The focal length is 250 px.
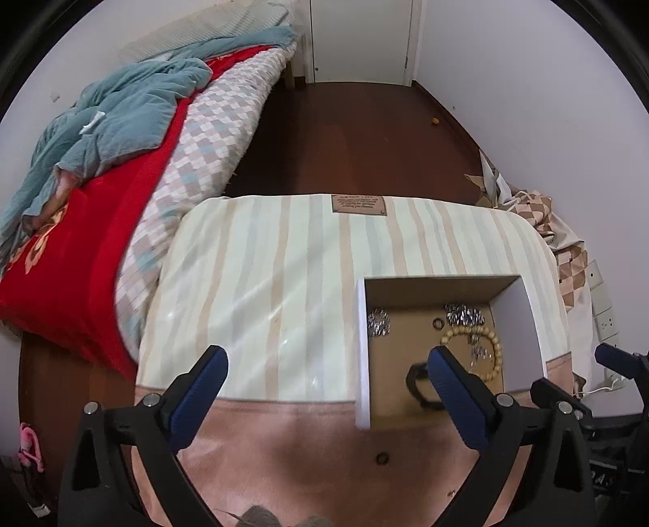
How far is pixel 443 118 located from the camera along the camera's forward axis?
1.358 metres

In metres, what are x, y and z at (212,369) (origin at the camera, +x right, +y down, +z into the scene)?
(-0.047, 0.039, 0.090)

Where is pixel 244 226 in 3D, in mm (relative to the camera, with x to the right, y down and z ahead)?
(-109, -66, 318)

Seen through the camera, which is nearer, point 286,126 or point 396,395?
point 396,395

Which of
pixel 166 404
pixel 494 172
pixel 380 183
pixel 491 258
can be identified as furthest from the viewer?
pixel 380 183

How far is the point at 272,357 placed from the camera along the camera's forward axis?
238mm

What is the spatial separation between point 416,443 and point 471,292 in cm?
16.5

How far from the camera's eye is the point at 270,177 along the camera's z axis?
1.033 meters

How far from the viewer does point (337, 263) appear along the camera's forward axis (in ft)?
0.944

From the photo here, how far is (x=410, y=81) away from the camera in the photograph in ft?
5.359

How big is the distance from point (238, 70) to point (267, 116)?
0.697 meters

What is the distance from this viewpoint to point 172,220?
0.320 meters

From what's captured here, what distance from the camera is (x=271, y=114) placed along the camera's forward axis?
4.431ft

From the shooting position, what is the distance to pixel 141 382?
0.703 feet

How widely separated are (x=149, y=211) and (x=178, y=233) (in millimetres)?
65

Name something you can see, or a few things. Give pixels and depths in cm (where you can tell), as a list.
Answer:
- small ring (437, 323)
- wooden bead bracelet (497, 357)
- black band (414, 375)
- open cardboard box (362, 349): 17.5 cm

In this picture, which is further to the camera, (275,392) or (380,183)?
(380,183)

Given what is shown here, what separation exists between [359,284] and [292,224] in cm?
15.5
